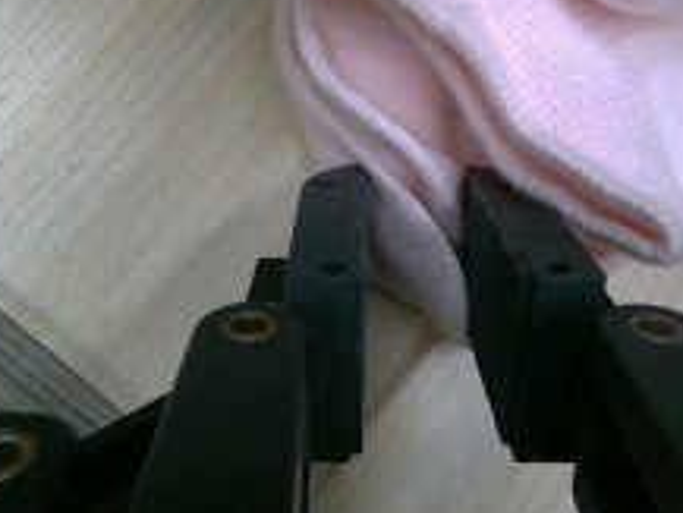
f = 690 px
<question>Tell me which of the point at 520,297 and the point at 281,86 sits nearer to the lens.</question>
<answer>Between the point at 520,297 and the point at 281,86, the lens is nearest to the point at 520,297.</answer>
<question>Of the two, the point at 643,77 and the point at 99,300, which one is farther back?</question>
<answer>Seen from the camera, of the point at 643,77 and the point at 99,300 the further one is the point at 99,300.</answer>
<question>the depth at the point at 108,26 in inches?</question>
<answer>Looking through the camera, the point at 108,26 is about 4.4 inches away.</answer>
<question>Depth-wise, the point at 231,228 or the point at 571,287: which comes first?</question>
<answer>Looking at the point at 231,228 and the point at 571,287, the camera sits closer to the point at 571,287.</answer>
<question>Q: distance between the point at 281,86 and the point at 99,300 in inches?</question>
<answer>The Euclidean distance from the point at 281,86 to the point at 99,300 measures 1.8 inches.</answer>
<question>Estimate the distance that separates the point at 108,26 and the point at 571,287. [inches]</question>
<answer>The point at 108,26 and the point at 571,287 are 3.3 inches apart.</answer>
